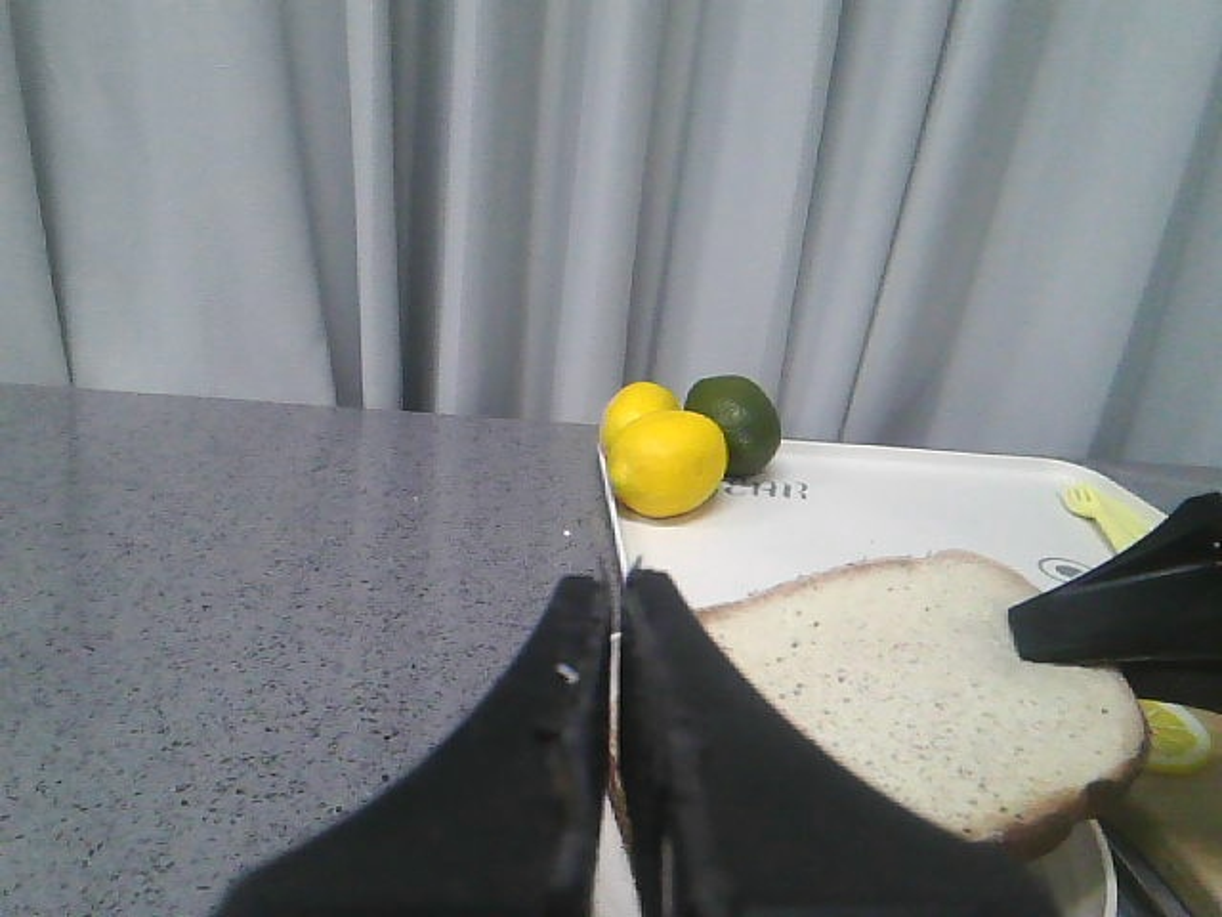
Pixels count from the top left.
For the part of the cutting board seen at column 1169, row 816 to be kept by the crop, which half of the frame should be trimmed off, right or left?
left
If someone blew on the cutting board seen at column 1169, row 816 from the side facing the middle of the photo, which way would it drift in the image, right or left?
right
